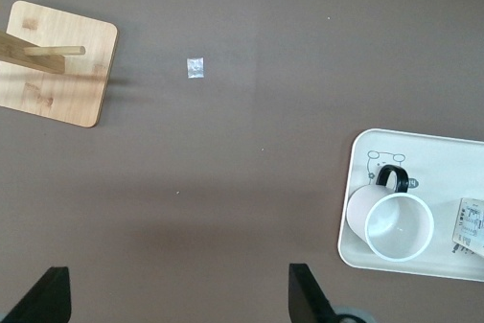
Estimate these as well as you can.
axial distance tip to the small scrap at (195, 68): 41.3 cm
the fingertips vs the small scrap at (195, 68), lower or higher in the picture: lower
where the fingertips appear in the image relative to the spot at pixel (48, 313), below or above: above
